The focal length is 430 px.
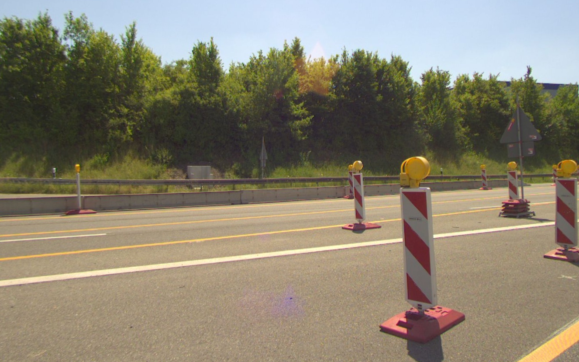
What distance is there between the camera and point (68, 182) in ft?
76.3

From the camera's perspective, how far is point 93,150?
1160 inches

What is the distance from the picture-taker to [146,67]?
3408 cm

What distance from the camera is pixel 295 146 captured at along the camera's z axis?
35952 millimetres

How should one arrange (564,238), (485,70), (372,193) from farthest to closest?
(485,70) > (372,193) > (564,238)

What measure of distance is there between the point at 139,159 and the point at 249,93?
10.2 m

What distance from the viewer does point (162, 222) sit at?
435 inches

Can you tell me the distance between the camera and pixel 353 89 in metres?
39.5

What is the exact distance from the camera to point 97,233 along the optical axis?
9.12m

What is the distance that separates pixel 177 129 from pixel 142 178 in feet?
18.2

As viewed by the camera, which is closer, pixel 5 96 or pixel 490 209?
pixel 490 209

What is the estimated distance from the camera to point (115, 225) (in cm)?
1044

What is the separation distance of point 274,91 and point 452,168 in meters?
17.6

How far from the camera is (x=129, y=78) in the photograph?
1283 inches

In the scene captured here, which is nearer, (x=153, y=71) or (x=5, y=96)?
(x=5, y=96)

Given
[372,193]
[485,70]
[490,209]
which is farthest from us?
[485,70]

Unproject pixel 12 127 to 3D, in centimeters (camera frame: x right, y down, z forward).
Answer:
(-1975, -370, 2985)

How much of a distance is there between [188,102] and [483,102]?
34.6m

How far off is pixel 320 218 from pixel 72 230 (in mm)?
6118

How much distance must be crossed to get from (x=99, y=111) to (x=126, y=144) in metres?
3.36

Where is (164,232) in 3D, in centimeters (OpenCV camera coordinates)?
(-272, 107, 935)

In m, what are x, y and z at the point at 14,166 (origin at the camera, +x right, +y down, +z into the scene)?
(-17.53, -0.88, 26.78)

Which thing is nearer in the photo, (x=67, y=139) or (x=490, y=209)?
(x=490, y=209)
